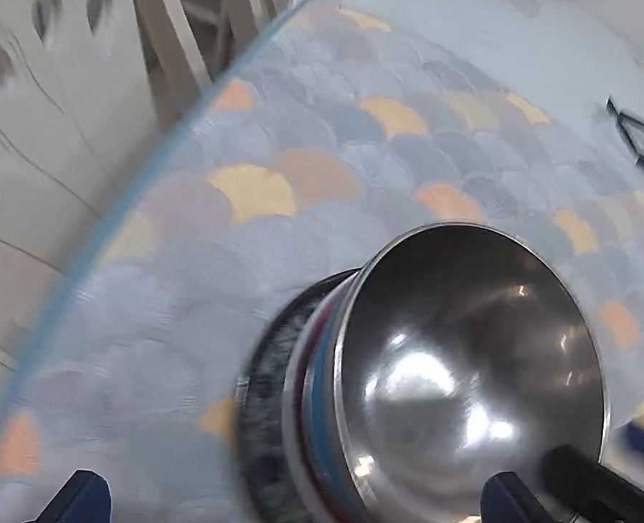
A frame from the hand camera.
Give me the depth of the point at 489,280. Round it.
Approximately 0.15 m.
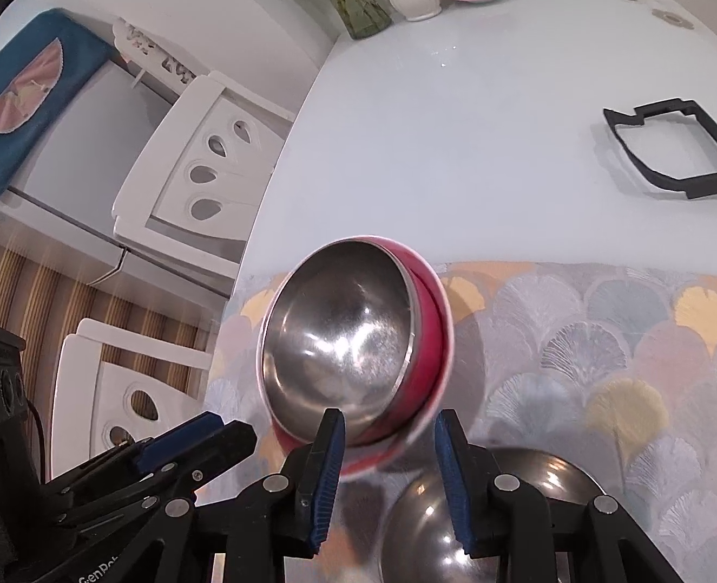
Give me the depth of the point at 410,255. Round it.
Approximately 0.18 m.
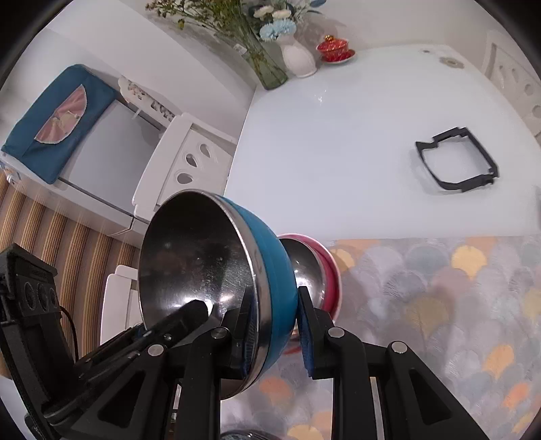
Give me the depth of the point at 125,173. Round it.
Approximately 0.70 m.
